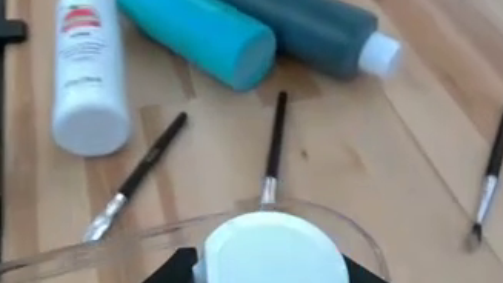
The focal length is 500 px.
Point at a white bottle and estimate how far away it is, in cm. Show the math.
Location: (91, 116)
Edges: (56, 69), (123, 69)
Apparent size = 123 − 56 = 67 px
Real size ≈ 4.4 cm
Distance = focal length × real size ÷ apparent size = 500 × 4.4 ÷ 67 = 32.8 cm
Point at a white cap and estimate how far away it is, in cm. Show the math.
Location: (382, 48)
Edges: (373, 73), (387, 37)
Apparent size = √((387 − 373)² + (73 − 37)²) = 39 px
Real size ≈ 2.6 cm
Distance = focal length × real size ÷ apparent size = 500 × 2.6 ÷ 39 = 33.3 cm
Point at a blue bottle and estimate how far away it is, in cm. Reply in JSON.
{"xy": [214, 36], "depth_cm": 35.1}
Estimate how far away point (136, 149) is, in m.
0.34
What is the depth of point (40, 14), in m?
0.45
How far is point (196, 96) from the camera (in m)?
0.37
